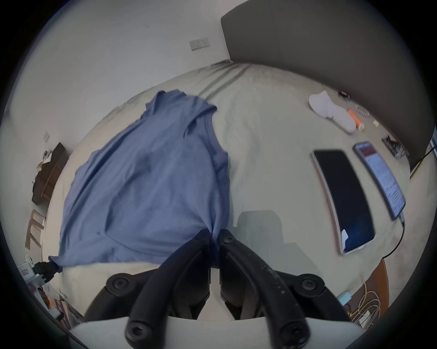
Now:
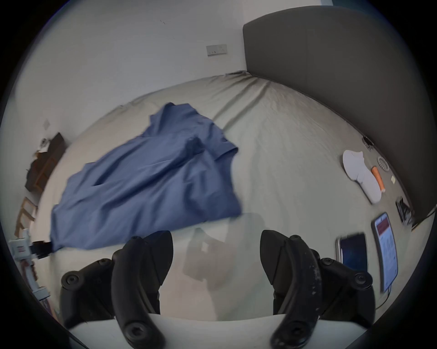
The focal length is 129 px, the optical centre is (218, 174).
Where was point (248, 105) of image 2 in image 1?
[228, 82]
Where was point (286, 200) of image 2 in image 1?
[256, 129]
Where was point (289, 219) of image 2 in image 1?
[259, 140]
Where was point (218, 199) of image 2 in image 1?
[200, 135]
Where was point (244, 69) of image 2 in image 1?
[228, 58]
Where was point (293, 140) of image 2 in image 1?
[264, 97]
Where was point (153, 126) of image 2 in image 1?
[149, 110]
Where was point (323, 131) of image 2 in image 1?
[295, 89]
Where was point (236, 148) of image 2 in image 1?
[215, 107]
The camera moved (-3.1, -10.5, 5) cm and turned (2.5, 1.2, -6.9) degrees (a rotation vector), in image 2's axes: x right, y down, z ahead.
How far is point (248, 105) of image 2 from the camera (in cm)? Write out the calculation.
In image 1: (228, 82)
Lens distortion: too large to triangulate
Depth by eye ≈ 40.4 cm
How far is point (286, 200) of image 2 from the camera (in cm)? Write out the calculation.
In image 1: (256, 129)
Lens distortion: too large to triangulate
Depth by eye ≈ 18.1 cm
